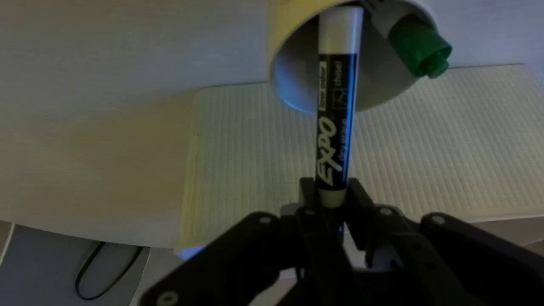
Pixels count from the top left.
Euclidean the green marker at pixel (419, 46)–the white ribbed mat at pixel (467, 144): 0.181 m
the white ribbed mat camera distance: 0.275 m
